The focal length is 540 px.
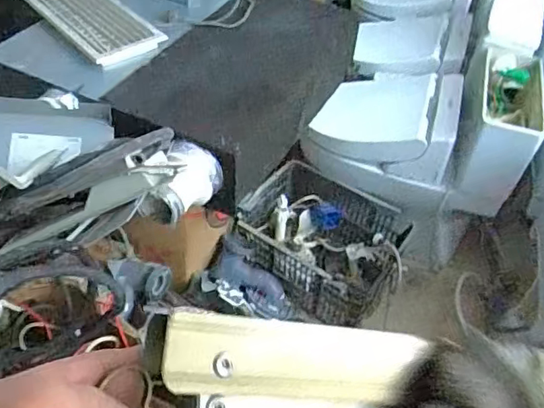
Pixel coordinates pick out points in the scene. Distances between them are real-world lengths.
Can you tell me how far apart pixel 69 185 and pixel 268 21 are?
1.022m

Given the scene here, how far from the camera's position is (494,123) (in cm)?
150.5

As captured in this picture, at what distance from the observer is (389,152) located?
1.697m

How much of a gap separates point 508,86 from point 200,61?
98.5 centimetres

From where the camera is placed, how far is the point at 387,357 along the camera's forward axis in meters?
0.354

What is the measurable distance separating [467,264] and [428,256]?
0.450ft

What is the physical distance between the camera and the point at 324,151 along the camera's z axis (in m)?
1.757

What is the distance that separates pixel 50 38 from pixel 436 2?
64.19 inches

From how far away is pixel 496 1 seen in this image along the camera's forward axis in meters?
2.152

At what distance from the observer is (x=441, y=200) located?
1731 millimetres

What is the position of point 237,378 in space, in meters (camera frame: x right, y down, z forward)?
(-0.020, 0.098, 0.303)

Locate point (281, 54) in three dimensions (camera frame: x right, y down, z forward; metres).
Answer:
(0.030, -0.492, 1.765)

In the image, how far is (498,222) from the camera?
184.0 centimetres

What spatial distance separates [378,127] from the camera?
5.626 feet

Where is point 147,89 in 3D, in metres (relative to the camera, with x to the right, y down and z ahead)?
(-0.368, -0.336, 1.574)

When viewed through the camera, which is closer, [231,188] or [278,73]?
[231,188]

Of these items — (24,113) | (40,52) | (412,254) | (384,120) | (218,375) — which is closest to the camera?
(218,375)

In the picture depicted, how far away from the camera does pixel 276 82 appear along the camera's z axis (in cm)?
164.2

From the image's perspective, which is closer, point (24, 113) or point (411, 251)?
point (24, 113)

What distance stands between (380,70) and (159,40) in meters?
0.816

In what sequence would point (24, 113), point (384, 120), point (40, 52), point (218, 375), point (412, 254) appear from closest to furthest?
point (218, 375)
point (24, 113)
point (40, 52)
point (384, 120)
point (412, 254)

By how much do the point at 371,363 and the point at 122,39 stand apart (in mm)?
1593

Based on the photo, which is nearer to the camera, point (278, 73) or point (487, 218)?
point (278, 73)
